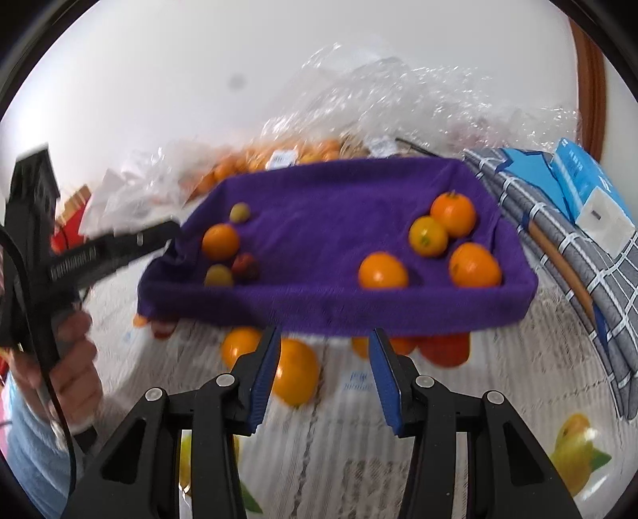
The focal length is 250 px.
<question>camera to point (275, 170) longer than camera to point (168, 329)?</question>
<answer>Yes</answer>
<question>Assess if point (252, 85) is at a larger distance from the camera than point (410, 383).</question>
<answer>Yes</answer>
<question>Point (219, 158) is it farther from camera than point (468, 124)?</question>
<answer>Yes</answer>
<question>Depth estimate for point (503, 189), please. Roughly is fine.</question>
<answer>Approximately 19 centimetres</answer>
<question>Could you tell me how far apart point (168, 329) and point (503, 189) really are? Roughly is fine.</question>
<answer>Approximately 36 centimetres</answer>
